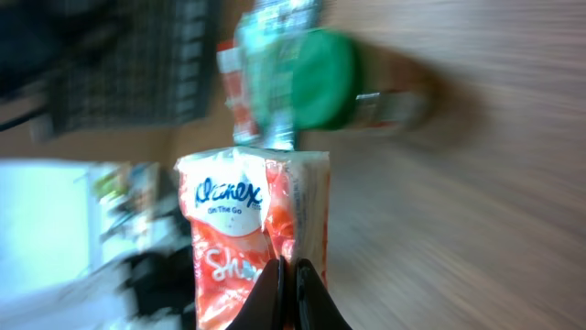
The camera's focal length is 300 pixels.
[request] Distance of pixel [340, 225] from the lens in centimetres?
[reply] I'd estimate 29 cm.
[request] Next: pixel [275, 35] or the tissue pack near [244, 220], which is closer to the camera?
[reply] The tissue pack near [244, 220] sits closer.
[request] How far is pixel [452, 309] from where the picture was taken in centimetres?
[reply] I'd say 20 cm.
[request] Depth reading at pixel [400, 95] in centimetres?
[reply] About 20 cm from the camera.
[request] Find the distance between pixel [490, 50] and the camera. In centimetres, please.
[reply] 18 cm, roughly.
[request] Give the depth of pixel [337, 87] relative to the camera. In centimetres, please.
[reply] Depth: 17 cm.
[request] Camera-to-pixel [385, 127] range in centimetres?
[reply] About 22 cm from the camera.
